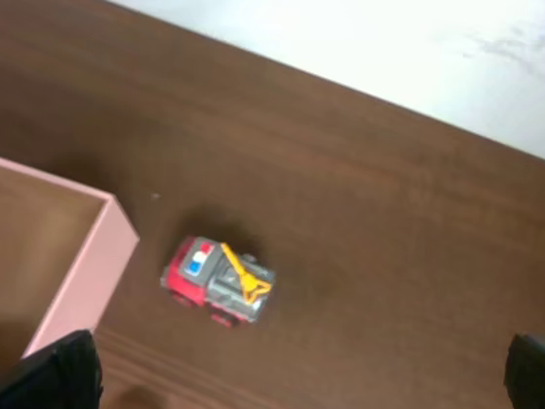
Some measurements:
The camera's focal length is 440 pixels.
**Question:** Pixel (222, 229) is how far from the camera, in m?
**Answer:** 0.483m.

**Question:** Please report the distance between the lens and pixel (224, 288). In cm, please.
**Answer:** 39.0cm.

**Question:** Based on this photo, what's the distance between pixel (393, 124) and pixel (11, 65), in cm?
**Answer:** 48.4cm.

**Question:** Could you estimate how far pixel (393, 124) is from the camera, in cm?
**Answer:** 56.7cm.

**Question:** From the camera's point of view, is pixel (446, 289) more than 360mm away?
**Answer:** Yes.

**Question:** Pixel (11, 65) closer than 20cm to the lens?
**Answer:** No.

